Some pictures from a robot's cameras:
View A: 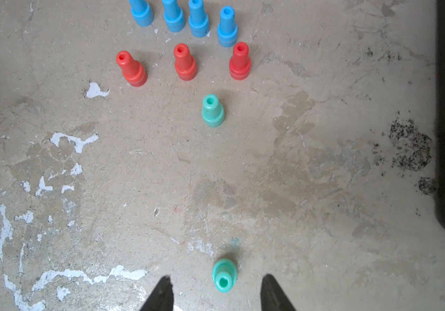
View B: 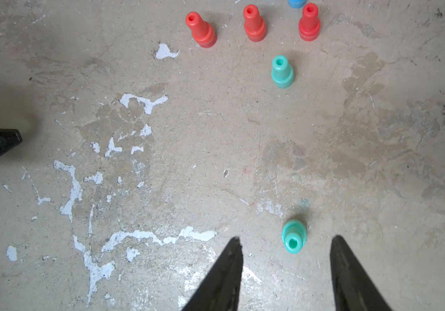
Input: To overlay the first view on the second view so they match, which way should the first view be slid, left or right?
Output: right
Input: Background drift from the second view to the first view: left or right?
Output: left
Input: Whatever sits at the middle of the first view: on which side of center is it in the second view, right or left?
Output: right
